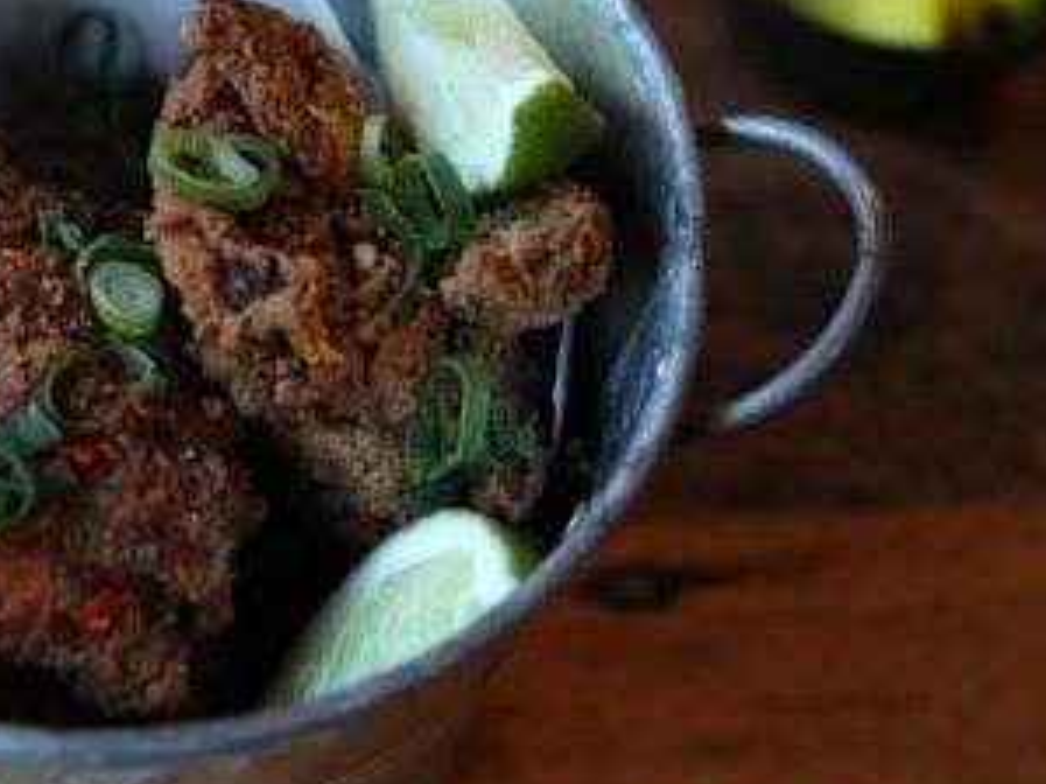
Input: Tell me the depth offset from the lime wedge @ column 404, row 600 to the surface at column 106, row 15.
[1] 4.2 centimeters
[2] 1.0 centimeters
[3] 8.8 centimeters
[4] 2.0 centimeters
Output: 3
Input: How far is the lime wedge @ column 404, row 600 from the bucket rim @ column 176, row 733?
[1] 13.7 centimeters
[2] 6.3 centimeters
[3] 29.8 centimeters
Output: 2
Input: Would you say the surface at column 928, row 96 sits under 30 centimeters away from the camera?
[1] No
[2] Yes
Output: 1
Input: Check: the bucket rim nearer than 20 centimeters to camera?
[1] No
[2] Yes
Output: 1
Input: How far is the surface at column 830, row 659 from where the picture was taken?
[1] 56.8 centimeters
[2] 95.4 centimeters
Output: 1
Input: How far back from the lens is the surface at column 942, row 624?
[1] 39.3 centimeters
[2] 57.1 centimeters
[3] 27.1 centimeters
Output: 2
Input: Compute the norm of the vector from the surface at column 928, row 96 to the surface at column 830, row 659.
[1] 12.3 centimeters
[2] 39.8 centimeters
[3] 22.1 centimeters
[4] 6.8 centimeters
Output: 1
